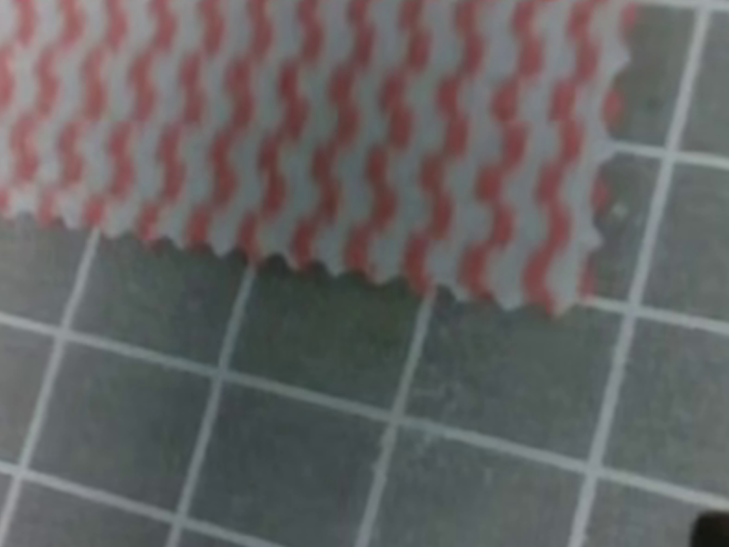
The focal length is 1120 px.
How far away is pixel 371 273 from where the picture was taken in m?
0.29

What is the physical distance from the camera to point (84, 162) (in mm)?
318

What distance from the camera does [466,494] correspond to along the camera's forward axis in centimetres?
27.1

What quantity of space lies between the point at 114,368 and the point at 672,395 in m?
0.14

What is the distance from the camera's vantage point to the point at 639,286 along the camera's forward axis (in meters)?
0.28

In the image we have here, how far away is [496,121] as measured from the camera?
29.4 cm

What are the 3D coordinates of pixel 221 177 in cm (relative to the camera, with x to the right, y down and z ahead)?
(-3.9, -2.6, 30.7)

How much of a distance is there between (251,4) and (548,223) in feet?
0.34

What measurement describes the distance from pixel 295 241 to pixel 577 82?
0.268ft

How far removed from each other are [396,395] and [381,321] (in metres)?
0.02

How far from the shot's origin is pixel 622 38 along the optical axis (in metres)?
0.29

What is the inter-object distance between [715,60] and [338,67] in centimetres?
9.5

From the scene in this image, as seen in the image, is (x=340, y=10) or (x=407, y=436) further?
(x=340, y=10)

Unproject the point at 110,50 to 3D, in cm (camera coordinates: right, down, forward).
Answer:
(-7.2, -6.3, 32.6)

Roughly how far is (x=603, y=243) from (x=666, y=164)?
2.4 cm

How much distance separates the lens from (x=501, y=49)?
29.9 centimetres

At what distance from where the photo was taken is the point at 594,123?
28.8cm

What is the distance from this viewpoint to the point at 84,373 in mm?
303

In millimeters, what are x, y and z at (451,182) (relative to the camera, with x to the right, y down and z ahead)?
(22, -23, 292)

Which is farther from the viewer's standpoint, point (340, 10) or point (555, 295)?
point (340, 10)
